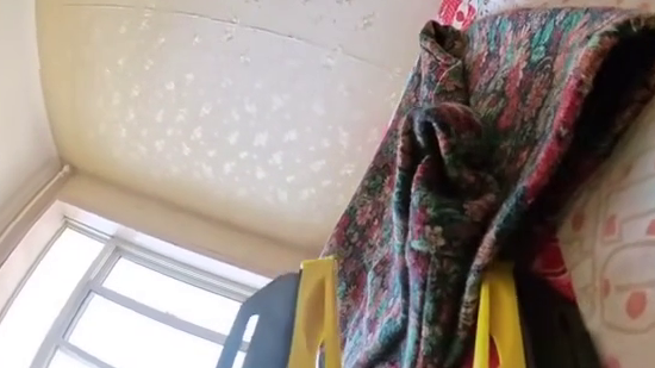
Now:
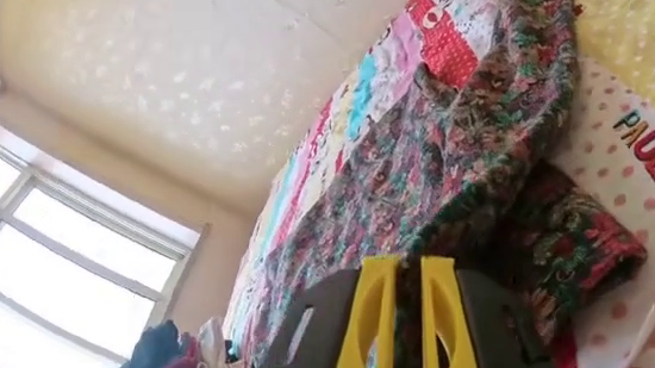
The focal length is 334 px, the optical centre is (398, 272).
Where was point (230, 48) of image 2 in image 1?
[274, 99]
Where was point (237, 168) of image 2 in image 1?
[312, 215]
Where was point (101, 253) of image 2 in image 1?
[193, 313]
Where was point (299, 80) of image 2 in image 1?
[351, 117]
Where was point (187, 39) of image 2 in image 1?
[231, 100]
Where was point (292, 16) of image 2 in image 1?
[325, 53]
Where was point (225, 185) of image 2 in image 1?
[304, 233]
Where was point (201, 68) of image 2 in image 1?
[252, 125]
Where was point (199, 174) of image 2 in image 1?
[277, 226]
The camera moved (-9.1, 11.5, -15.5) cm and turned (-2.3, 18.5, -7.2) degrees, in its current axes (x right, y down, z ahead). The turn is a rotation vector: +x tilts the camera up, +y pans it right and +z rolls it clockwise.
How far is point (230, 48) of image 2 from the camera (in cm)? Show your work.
Same point in image 1: (274, 99)
Lens distortion: too large to triangulate
Depth by eye ≈ 135.8 cm
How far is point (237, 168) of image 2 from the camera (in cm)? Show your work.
Same point in image 1: (312, 215)
Lens distortion: too large to triangulate
Depth by eye ≈ 193.7 cm
